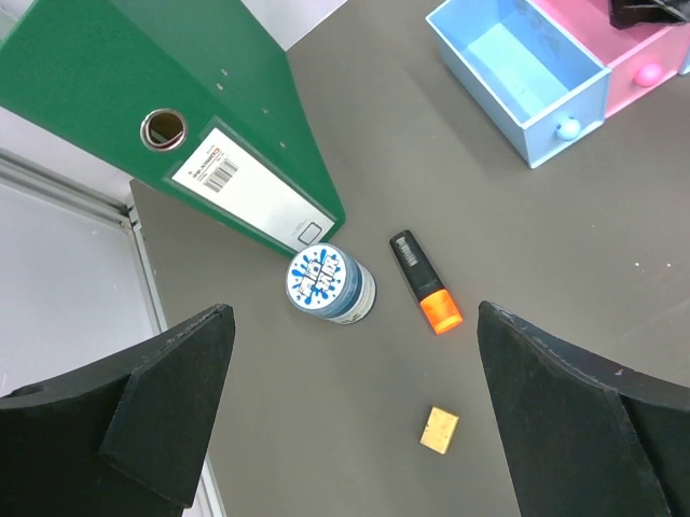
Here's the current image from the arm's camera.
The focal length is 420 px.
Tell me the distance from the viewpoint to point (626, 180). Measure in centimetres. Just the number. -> 35.9
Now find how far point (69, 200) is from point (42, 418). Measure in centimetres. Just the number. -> 62.6
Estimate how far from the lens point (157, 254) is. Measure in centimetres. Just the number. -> 56.4
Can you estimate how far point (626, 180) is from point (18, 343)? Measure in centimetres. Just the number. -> 58.8
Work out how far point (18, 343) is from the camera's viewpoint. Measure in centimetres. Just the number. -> 41.1
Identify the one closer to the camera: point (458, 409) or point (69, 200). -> point (458, 409)
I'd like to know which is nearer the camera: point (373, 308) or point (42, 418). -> point (42, 418)
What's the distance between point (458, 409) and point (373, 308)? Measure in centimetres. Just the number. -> 12.2
